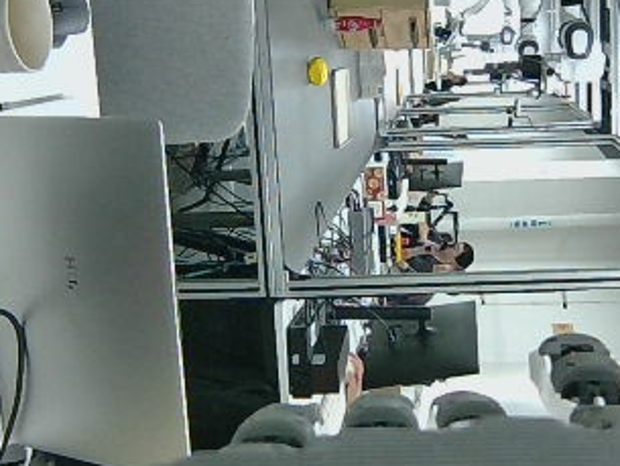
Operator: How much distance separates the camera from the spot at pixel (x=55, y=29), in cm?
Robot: 89.8cm
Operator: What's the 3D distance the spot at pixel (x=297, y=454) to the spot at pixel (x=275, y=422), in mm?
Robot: 32mm
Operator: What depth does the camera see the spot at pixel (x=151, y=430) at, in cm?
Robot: 91.7cm
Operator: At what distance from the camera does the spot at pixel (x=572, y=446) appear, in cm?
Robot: 10.9cm
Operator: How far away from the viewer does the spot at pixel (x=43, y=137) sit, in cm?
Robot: 88.3cm
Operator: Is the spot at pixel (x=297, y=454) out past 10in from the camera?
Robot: nope
